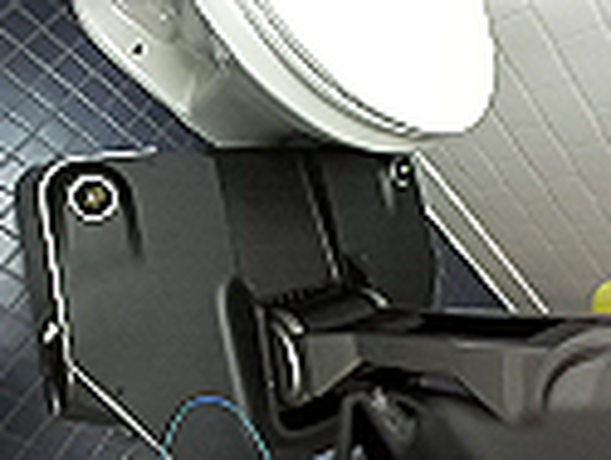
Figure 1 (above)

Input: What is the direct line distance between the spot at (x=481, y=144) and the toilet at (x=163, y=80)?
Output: around 0.716 m
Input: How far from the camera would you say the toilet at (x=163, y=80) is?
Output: around 0.870 m
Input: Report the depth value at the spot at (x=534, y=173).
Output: around 1.021 m
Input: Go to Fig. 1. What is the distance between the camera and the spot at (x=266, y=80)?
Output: around 0.557 m
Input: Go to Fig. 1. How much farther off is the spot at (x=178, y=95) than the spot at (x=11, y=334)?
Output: around 0.183 m
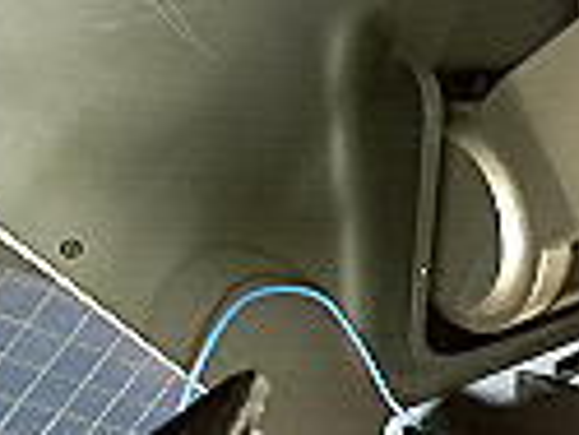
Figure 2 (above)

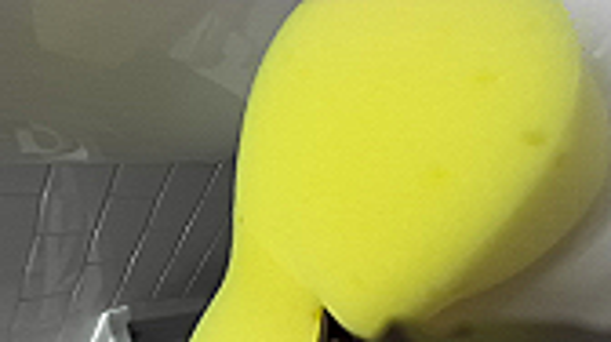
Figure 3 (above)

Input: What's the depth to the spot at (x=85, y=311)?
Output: around 0.654 m
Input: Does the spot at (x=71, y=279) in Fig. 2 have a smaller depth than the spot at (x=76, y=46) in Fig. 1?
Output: yes
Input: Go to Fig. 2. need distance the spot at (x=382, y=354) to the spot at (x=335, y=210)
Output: around 0.106 m
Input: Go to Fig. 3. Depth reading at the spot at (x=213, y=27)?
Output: around 0.226 m
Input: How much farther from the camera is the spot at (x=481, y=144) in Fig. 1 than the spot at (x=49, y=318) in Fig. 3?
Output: 0.414 m
